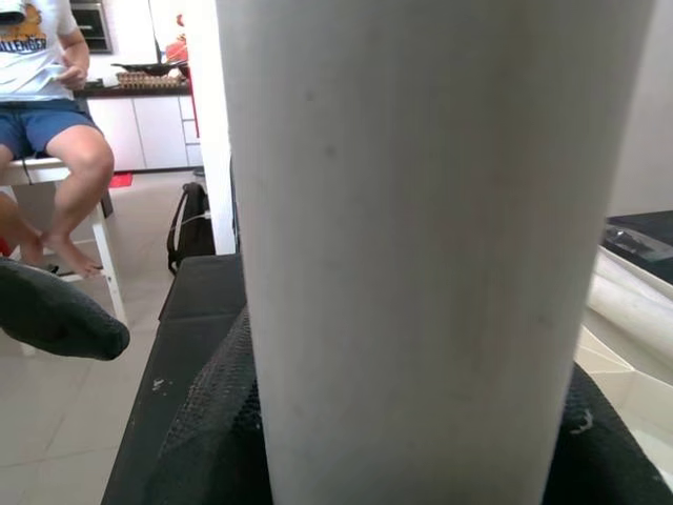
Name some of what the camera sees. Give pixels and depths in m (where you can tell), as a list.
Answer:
- person (53,126)
- leg (421,210): 0.047 m

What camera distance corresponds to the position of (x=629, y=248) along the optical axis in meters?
0.564

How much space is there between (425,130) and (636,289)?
0.431 metres

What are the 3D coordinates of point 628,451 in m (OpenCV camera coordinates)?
(0.042, 0.030, 0.063)

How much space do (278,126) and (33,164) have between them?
4.190ft

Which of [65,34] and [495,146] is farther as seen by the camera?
[65,34]

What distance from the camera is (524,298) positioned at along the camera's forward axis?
0.052 m

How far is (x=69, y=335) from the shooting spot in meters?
0.146

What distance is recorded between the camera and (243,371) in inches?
2.51

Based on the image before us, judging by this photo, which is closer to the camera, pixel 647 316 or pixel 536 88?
pixel 536 88

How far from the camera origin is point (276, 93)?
46mm

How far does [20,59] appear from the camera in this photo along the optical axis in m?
1.057

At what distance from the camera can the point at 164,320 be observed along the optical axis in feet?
1.409

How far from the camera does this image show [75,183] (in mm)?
1046

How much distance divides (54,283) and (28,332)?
18mm

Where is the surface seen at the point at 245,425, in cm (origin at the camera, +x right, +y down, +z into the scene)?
(-1.3, 2.5, 6.0)

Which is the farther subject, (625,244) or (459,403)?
(625,244)

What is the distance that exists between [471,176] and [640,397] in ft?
1.044
